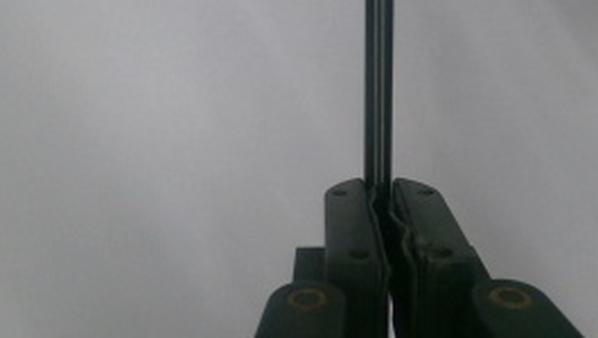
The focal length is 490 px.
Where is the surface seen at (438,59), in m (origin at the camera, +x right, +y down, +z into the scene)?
(0.050, -0.039, 0.172)

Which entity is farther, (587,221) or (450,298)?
(587,221)

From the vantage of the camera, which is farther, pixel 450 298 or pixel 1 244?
pixel 1 244

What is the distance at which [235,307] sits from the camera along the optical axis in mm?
177

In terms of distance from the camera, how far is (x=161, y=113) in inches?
7.00

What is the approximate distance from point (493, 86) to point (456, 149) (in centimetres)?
2.6

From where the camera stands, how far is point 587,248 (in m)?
0.17

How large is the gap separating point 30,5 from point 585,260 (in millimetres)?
218

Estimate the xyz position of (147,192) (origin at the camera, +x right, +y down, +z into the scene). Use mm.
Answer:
(-53, 9, 178)

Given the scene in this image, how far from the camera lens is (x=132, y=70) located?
0.18m

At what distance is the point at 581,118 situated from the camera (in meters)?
0.17

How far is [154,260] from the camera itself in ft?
0.59

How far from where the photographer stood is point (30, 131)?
7.10 inches

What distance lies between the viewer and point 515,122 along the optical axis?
0.17 meters

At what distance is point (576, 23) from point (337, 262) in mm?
147

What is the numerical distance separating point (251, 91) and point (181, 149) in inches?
1.27

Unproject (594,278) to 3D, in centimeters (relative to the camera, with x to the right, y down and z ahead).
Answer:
(10.8, 4.0, 16.9)

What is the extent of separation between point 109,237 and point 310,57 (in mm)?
96

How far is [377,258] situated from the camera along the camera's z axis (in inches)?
3.05

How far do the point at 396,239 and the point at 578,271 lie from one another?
117mm
